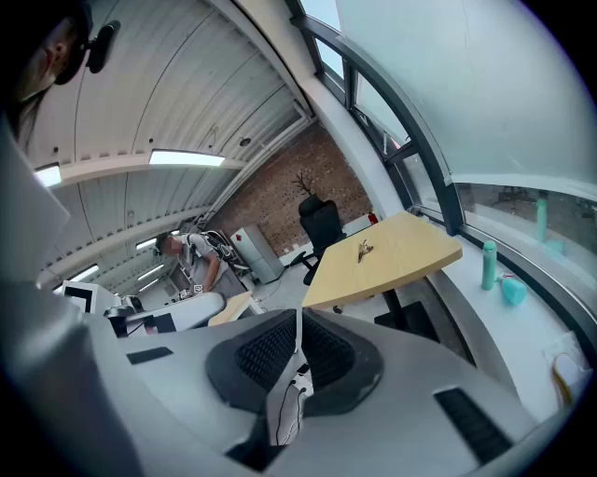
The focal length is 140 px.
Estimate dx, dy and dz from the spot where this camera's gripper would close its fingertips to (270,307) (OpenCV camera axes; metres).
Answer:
(-0.493, 1.156, 2.213)

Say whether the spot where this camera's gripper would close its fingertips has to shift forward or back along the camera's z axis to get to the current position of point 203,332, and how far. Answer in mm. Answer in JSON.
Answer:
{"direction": "back", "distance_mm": 38}

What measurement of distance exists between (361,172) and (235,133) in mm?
2261

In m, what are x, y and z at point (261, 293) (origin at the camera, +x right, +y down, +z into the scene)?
(-0.904, 1.290, 3.208)

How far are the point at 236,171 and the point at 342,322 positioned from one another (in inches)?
159.91

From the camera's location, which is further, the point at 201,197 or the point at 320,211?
the point at 201,197

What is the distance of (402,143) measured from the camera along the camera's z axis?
3.693 feet

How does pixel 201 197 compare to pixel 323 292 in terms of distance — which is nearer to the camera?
pixel 323 292

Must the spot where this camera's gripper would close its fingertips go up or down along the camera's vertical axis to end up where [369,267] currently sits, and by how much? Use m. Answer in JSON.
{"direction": "down", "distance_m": 0.061}

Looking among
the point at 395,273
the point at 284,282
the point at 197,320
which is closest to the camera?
the point at 197,320

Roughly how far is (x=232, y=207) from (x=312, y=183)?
2325 mm

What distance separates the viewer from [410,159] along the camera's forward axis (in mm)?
1203

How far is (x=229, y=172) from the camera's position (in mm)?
3170

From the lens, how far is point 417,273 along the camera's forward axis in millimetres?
350

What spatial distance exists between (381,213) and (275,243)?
2630 mm

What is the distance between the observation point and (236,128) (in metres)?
1.96

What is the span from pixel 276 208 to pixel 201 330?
11.339 ft

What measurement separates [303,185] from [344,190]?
0.86 metres

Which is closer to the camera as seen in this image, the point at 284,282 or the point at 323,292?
the point at 323,292

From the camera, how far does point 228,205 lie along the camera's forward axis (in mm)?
3750

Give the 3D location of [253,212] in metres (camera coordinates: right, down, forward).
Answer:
(-1.223, -0.701, 3.612)

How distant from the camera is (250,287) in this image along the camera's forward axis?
3883mm

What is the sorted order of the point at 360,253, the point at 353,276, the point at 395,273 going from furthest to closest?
the point at 360,253
the point at 353,276
the point at 395,273

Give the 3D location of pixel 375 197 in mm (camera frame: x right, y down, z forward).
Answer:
(1110, -605, 1881)

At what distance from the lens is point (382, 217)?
6.898 ft

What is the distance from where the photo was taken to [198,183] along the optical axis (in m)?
2.69

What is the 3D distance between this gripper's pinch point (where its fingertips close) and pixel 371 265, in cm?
51.8
